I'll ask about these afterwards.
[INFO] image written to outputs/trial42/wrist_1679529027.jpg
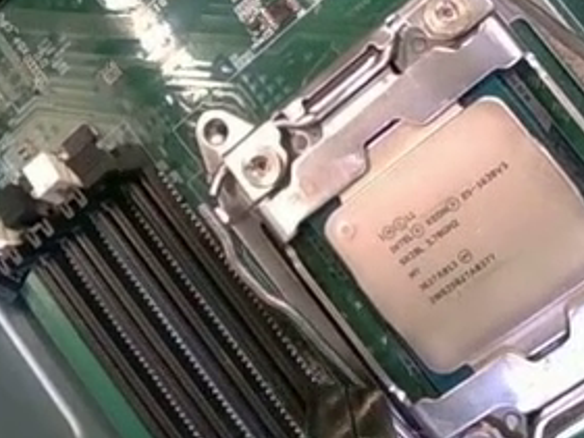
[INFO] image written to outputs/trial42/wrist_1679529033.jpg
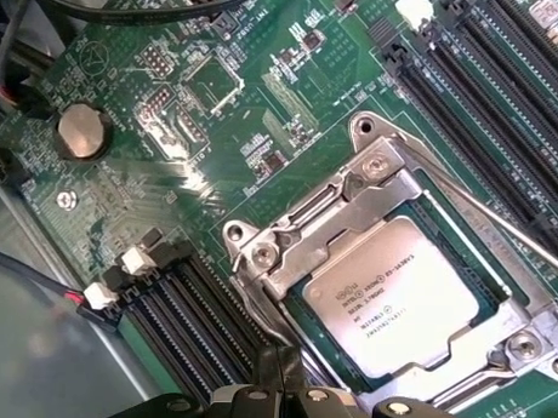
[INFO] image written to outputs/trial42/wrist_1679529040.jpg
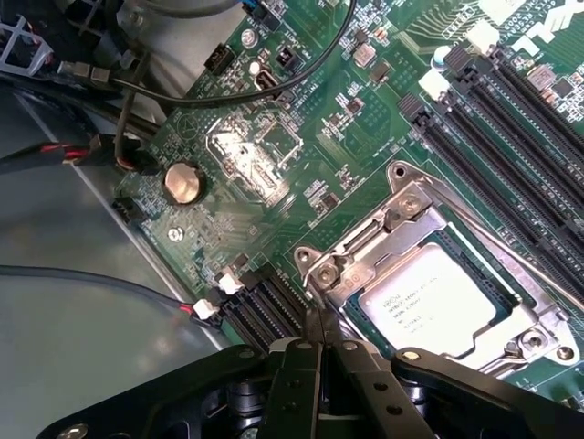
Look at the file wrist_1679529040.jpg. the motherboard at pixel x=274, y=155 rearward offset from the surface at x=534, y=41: 3.8 centimetres
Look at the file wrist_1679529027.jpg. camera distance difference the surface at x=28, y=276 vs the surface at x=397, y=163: 2.9 centimetres
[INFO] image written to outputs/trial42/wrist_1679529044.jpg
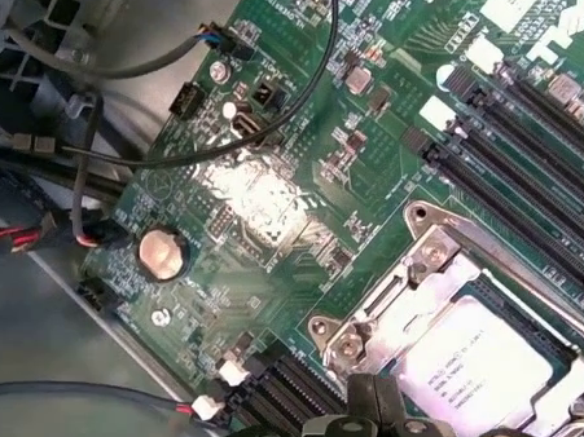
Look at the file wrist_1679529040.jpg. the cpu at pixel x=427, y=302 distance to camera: 14.4 centimetres
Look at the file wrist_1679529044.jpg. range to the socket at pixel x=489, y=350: 15.8 centimetres
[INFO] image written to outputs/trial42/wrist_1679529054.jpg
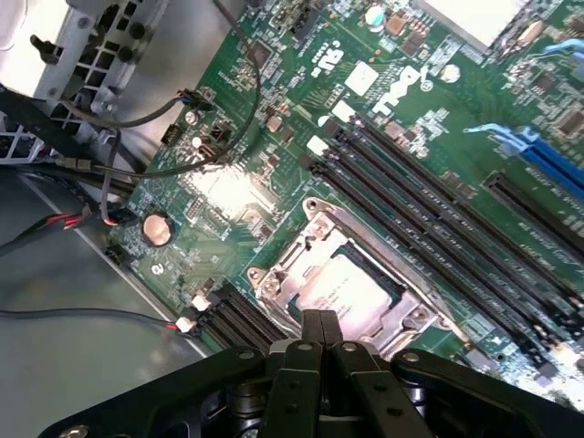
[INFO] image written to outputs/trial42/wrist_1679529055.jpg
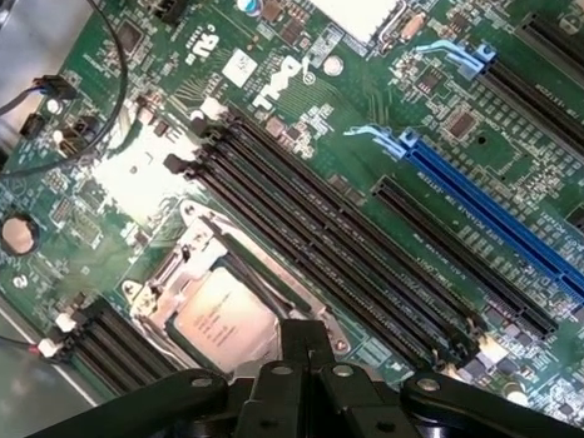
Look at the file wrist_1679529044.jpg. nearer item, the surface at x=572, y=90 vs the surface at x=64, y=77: the surface at x=572, y=90
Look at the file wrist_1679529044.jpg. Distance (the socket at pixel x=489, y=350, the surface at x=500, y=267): 2.8 centimetres
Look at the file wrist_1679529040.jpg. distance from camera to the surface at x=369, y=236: 15.0 centimetres
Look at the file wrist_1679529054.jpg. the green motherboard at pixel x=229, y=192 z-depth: 21.4 centimetres
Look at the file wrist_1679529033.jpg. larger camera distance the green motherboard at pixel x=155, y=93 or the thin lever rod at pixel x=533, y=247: the green motherboard
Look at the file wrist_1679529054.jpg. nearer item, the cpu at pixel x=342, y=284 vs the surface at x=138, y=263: the cpu at pixel x=342, y=284
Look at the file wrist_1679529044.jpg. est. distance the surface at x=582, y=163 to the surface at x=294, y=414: 13.5 centimetres
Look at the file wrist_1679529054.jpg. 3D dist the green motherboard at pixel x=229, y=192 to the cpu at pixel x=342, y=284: 8.5 centimetres
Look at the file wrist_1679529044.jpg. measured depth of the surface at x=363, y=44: 17.1 centimetres
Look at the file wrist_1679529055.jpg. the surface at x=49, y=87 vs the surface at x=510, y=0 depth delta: 3.6 centimetres
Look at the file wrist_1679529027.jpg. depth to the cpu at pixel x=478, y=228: 15.1 centimetres
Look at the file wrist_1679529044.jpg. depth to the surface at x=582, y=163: 14.6 centimetres
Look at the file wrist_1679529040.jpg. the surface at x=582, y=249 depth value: 12.8 centimetres
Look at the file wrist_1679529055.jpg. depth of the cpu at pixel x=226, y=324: 23.4 centimetres
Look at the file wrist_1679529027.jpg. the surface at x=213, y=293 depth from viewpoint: 17.4 centimetres
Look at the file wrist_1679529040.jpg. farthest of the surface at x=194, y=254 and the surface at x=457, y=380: the surface at x=194, y=254
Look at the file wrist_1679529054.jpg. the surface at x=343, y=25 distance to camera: 17.9 centimetres
